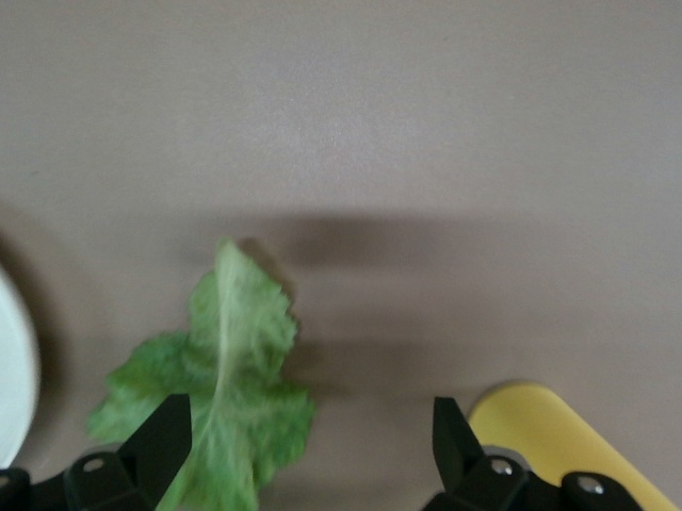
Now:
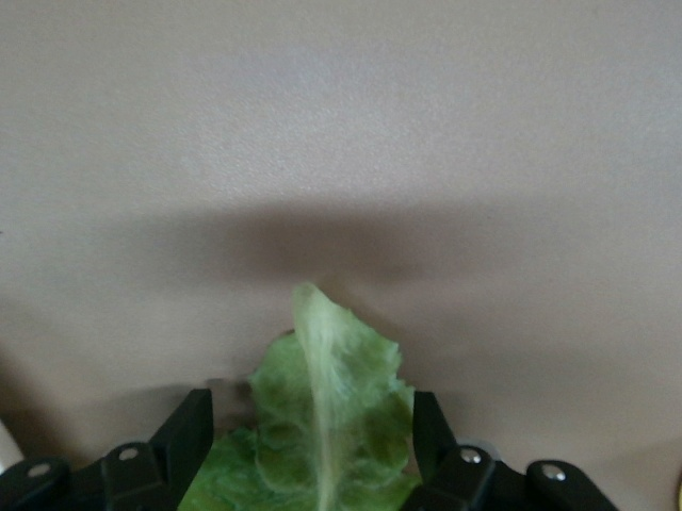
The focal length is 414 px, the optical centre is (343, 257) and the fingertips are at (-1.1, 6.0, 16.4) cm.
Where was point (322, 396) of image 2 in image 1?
[223, 309]
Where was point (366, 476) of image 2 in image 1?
[253, 372]
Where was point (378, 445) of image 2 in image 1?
[266, 355]
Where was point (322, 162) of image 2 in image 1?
[256, 161]
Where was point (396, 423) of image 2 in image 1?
[280, 342]
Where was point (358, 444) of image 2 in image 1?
[250, 349]
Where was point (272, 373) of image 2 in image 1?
[202, 295]
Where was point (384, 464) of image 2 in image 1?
[265, 366]
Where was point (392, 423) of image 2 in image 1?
[276, 341]
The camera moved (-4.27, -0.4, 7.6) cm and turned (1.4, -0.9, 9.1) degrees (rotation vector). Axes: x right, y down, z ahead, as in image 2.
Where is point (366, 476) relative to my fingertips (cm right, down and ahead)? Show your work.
In image 1: (253, 372)
Lens distortion: small
Without the rotation = (253, 372) rotated by (-1.4, 0.9, -9.1) degrees = (279, 395)
Disparity in x = 279 - 366 = -87 px
Pixels from centre = 279 - 343 = -64 px
Depth = (focal length · move right - pixels from centre · move ahead) / disparity = (414 · (-4.27) - (-64) · 7.6) / (-87) = (-1767.78 - (-486.4)) / (-87) = -1281.38 / (-87) = 14.7 cm
Right of the camera = (x - centre x) · depth / focal length = (366 - 343) · 14.7 / 414 = 0.8 cm
Down from the camera = (y - centre y) · depth / focal length = (476 - 257) · 14.7 / 414 = 7.8 cm
Offset = (right, down, depth) - fingertips = (0.8, 7.8, 14.7) - (-1.1, 6.0, 16.4) = (1.9, 1.8, -1.7) cm
Between the fingers? maybe
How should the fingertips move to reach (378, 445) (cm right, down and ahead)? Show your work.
In image 1: (266, 355)
Lens distortion: small
Without the rotation = (266, 355) rotated by (-1.4, 0.9, -9.1) degrees = (290, 376)
Disparity in x = 290 - 378 = -88 px
Pixels from centre = 290 - 343 = -53 px
Depth = (focal length · move right - pixels from centre · move ahead) / disparity = (414 · (-4.27) - (-53) · 7.6) / (-88) = (-1767.78 - (-402.8)) / (-88) = -1364.98 / (-88) = 15.5 cm
Right of the camera = (x - centre x) · depth / focal length = (378 - 343) · 15.5 / 414 = 1.3 cm
Down from the camera = (y - centre y) · depth / focal length = (445 - 257) · 15.5 / 414 = 7.0 cm
Offset = (right, down, depth) - fingertips = (1.3, 7.0, 15.5) - (-1.1, 6.0, 16.4) = (2.4, 1.0, -0.9) cm
Between the fingers? maybe
